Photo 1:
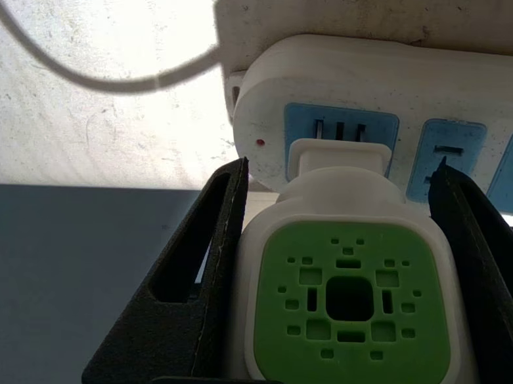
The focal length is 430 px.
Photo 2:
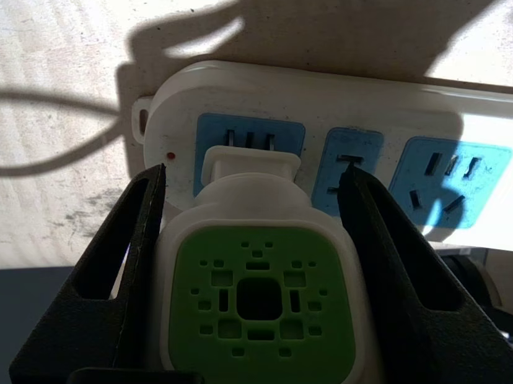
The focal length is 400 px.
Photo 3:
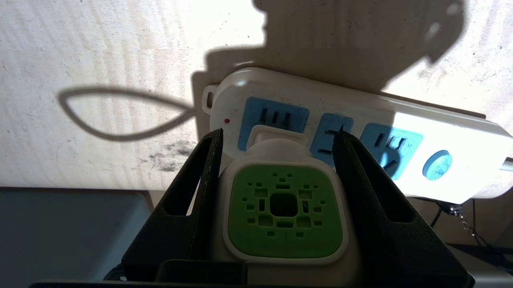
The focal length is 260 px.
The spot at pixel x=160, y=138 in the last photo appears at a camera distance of 19.7 cm.
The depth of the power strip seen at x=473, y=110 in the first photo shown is 12.8 cm.
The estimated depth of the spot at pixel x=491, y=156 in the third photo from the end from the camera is 13.5 cm.
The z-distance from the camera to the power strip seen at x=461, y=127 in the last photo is 16.1 cm.
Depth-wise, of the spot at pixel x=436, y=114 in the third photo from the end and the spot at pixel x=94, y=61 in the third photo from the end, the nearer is the spot at pixel x=436, y=114 in the third photo from the end.
